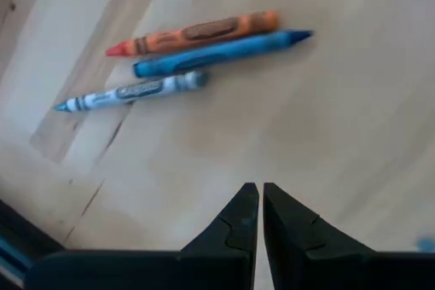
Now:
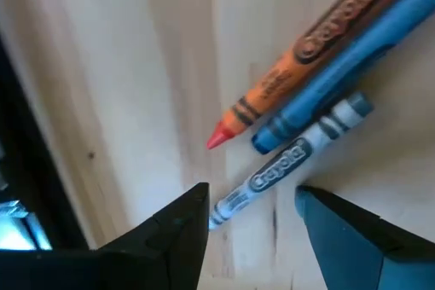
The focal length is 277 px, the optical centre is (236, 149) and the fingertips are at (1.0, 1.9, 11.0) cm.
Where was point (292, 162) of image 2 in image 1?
[149, 89]
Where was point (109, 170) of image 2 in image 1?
[19, 27]
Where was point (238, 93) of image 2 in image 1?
[146, 33]
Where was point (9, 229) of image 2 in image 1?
out of view
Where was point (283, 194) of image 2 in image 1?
[132, 114]
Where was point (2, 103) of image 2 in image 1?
out of view
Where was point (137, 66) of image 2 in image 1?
out of view
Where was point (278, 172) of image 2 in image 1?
[137, 91]
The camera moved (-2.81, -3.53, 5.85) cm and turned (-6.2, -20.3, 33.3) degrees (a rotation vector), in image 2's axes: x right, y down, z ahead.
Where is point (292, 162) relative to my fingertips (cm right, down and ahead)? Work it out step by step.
Match in image 1: (149, 89)
Lens distortion: small
With the camera's turn undone = (149, 89) rotated by (6.2, 20.3, -33.3) degrees = (218, 92)
Disparity in x = 218 − 292 = -74 px
Pixels from centre = 218 − 236 = -18 px
Depth = (focal length × move right − pixels from centre × move ahead) ÷ disparity = (277 × (-2.81) − (-18) × 5.85) ÷ (-74) = (-778.37 − (-105.3)) ÷ (-74) = -673.07 ÷ (-74) = 9.1 cm
Right of the camera = (x − centre x) × depth ÷ focal length = (292 − 236) × 9.1 ÷ 277 = 1.8 cm
Down from the camera = (y − centre y) × depth ÷ focal length = (162 − 149) × 9.1 ÷ 277 = 0.4 cm
From the fingertips = (right, down, depth) − fingertips = (1.8, 0.4, 9.1) − (1.0, 1.9, 11.0) = (0.8, -1.5, -1.9) cm
Between the fingers? no
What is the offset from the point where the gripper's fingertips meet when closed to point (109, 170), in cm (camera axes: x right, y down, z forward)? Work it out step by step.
Match in image 1: (19, 27)
Lens distortion: small
With the camera's turn undone = (19, 27) rotated by (6.2, 20.3, -33.3) degrees = (109, 113)
Disparity in y = 113 − 170 = -57 px
Pixels from centre = 113 − 149 = -36 px
Depth = (focal length × move down − pixels from centre × move ahead) ÷ disparity = (277 × (-3.53) − (-36) × 5.85) ÷ (-57) = (-977.81 − (-210.6)) ÷ (-57) = -767.21 ÷ (-57) = 13.5 cm
Right of the camera = (x − centre x) × depth ÷ focal length = (109 − 236) × 13.5 ÷ 277 = -6.2 cm
Down from the camera = (y − centre y) × depth ÷ focal length = (170 − 149) × 13.5 ÷ 277 = 1.0 cm
From the fingertips = (right, down, depth) − fingertips = (-6.2, 1.0, 13.5) − (1.0, 1.9, 11.0) = (-7.2, -0.9, 2.5) cm
Between the fingers? no
